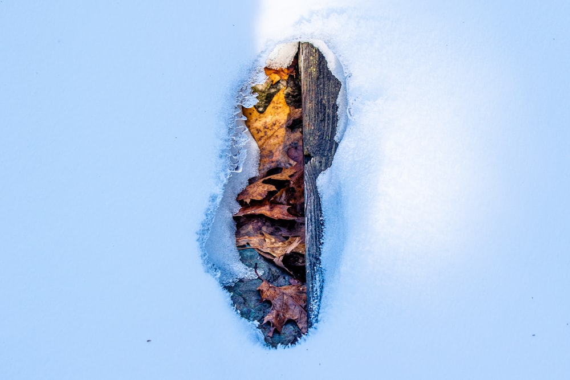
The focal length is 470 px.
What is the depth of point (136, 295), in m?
0.406
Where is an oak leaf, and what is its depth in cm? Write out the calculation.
Location: (272, 132)
Edges: (264, 175), (280, 90)
Size in pixels = sqrt((280 - 264)^2 + (175 - 90)^2) = 86 px
Physical size ≈ 10.5 cm
Distance = focal length * physical size / size in pixels = 470 * 10.5 / 86 = 57.4 cm
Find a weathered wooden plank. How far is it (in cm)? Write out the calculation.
Location: (317, 156)
Edges: (310, 325), (317, 49)
Size in pixels = sqrt((317 - 310)^2 + (325 - 49)^2) = 276 px
Physical size ≈ 27.0 cm
Distance = focal length * physical size / size in pixels = 470 * 27.0 / 276 = 46.0 cm
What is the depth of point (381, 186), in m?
0.413
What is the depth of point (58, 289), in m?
0.406
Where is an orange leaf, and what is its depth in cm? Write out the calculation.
Location: (285, 305)
Edges: (264, 280), (306, 331)
Size in pixels = sqrt((306 - 264)^2 + (331 - 280)^2) = 66 px
Physical size ≈ 7.0 cm
Distance = focal length * physical size / size in pixels = 470 * 7.0 / 66 = 49.8 cm
